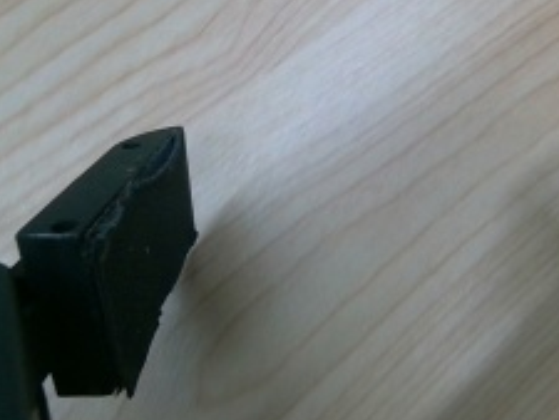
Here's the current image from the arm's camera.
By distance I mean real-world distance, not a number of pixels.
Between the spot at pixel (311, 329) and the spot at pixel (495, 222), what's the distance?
41 mm
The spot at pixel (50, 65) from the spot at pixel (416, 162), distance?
86 mm
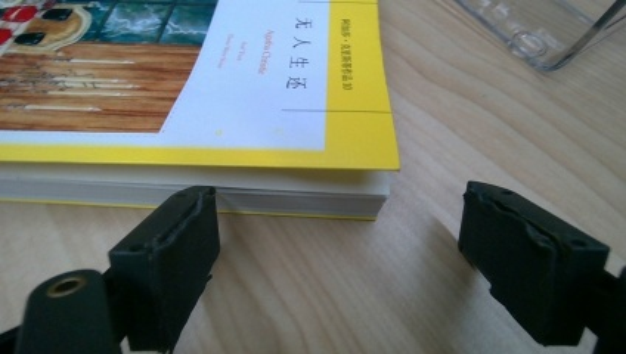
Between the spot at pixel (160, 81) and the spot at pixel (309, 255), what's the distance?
93 mm
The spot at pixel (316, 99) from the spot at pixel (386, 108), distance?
26 mm
